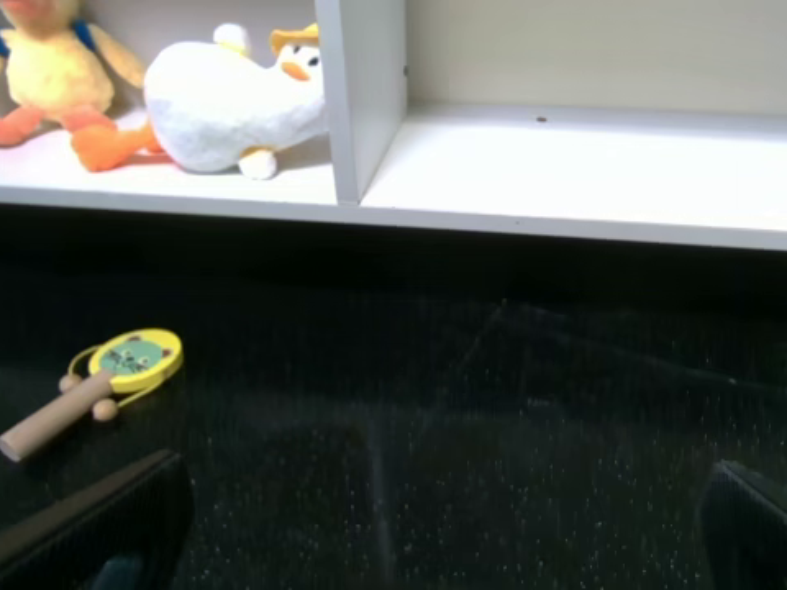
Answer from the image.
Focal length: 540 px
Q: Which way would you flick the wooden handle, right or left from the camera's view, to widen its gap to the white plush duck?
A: left
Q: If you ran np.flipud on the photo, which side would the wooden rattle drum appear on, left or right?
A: left
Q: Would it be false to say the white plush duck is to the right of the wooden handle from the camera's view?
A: no
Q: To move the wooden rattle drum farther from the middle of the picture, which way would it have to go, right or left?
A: left
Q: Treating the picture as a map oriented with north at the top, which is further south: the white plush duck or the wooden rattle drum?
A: the wooden rattle drum
